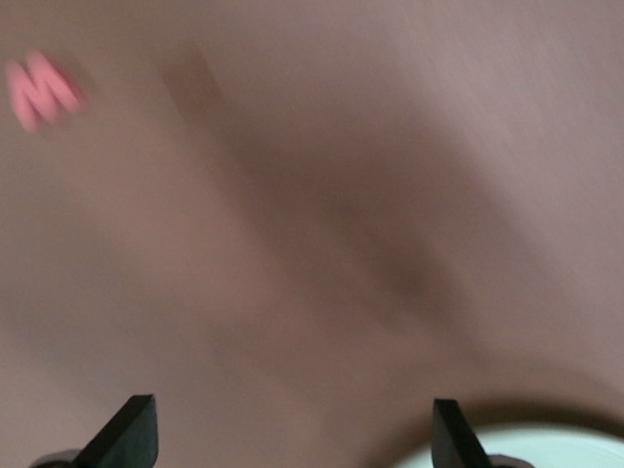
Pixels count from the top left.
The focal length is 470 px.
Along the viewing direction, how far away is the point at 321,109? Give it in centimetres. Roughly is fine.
21 centimetres
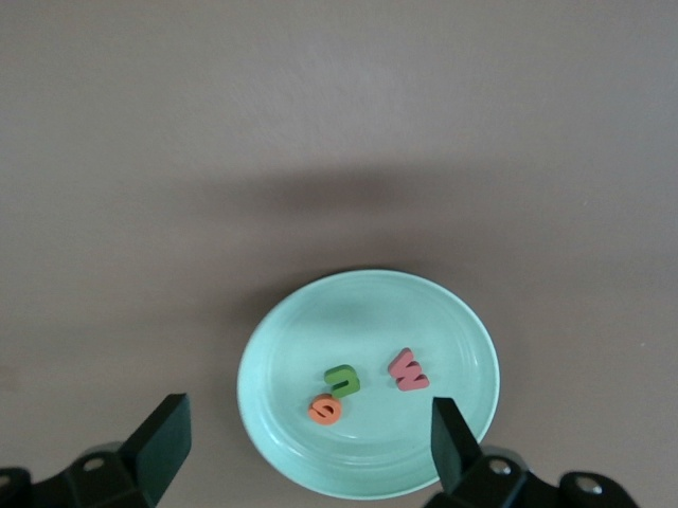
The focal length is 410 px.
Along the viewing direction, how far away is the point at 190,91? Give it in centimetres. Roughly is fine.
28 centimetres
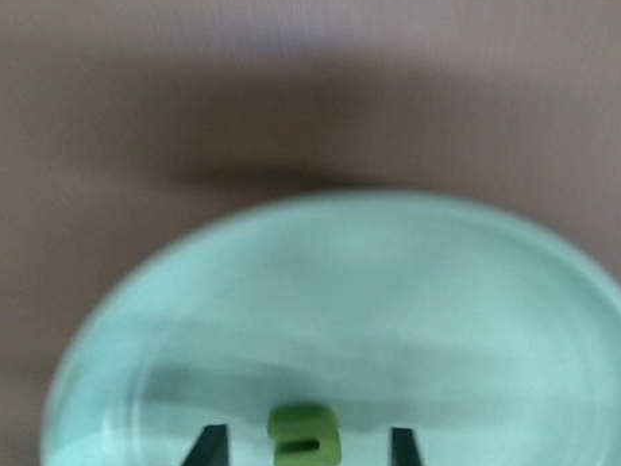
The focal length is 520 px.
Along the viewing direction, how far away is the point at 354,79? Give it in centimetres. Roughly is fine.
15 centimetres
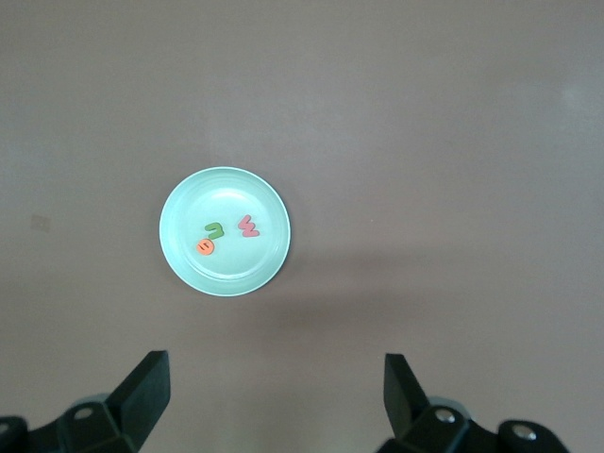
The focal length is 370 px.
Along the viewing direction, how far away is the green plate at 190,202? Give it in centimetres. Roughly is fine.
57 centimetres
